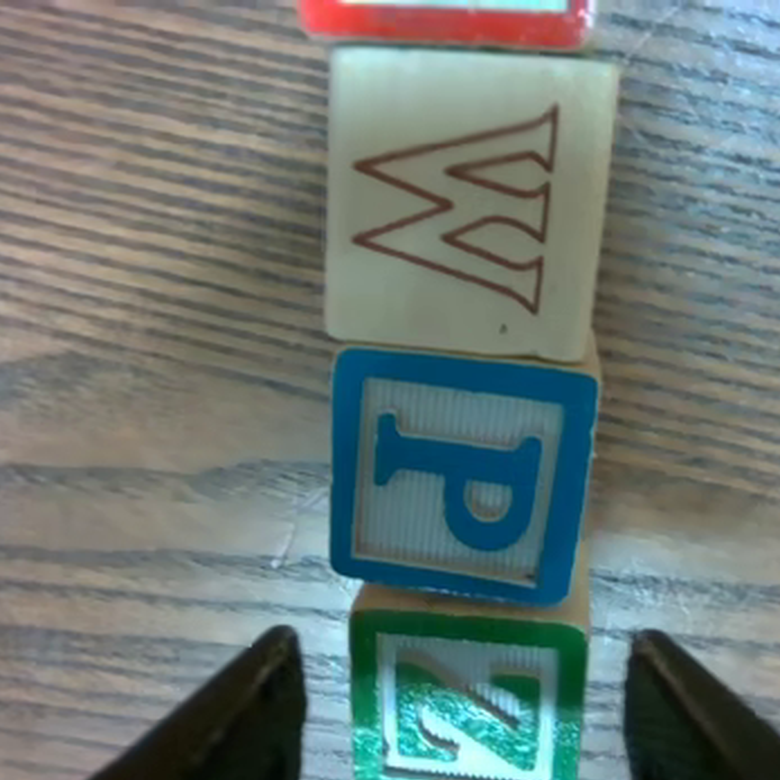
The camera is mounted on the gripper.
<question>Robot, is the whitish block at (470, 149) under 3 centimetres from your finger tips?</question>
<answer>nope</answer>
